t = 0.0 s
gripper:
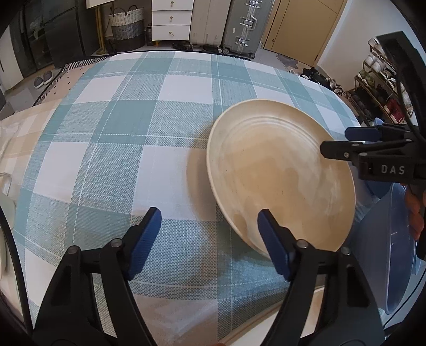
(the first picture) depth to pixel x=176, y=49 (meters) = 1.348
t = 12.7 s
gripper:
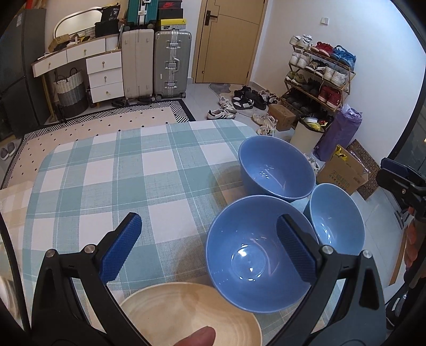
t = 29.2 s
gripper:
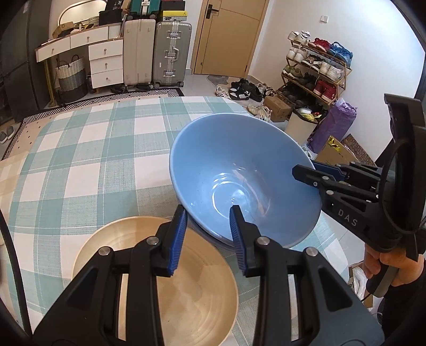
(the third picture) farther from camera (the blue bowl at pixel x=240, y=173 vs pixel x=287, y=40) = pixel x=287, y=40
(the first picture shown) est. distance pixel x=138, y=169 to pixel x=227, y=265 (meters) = 0.130
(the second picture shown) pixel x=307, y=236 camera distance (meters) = 0.074
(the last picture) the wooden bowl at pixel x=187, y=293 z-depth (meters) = 0.186
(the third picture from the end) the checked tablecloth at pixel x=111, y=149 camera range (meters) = 0.166
